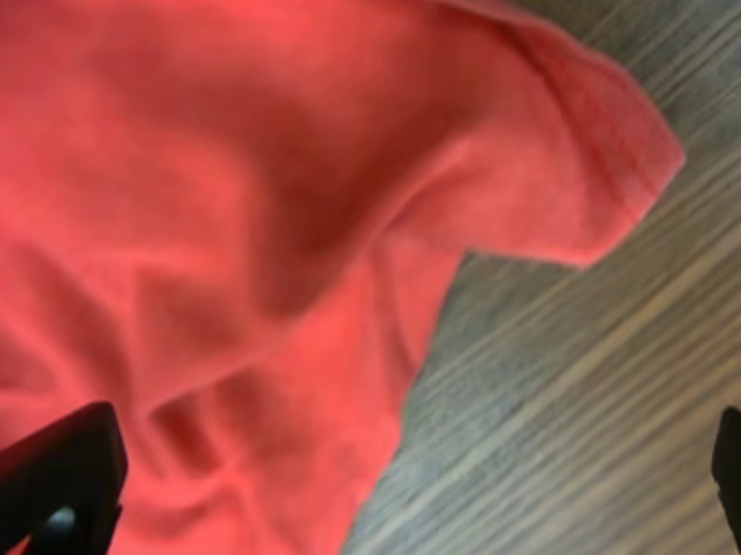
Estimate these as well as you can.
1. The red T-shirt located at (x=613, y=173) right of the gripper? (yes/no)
yes
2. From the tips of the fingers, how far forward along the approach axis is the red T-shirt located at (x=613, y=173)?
0.055 metres
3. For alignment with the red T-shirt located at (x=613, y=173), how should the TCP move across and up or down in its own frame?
right 0.039 metres; up 0.022 metres
